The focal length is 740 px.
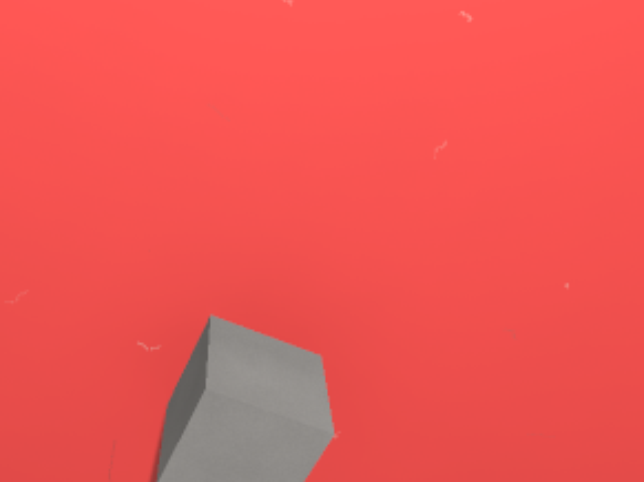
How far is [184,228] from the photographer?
0.199m

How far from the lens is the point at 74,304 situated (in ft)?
0.674

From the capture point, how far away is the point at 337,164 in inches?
7.71

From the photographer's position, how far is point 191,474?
0.626 ft

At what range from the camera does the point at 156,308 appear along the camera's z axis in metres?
0.209

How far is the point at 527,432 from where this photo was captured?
0.240m

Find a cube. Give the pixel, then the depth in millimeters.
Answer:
(244, 423), 185 millimeters

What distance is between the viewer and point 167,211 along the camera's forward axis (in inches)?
7.73
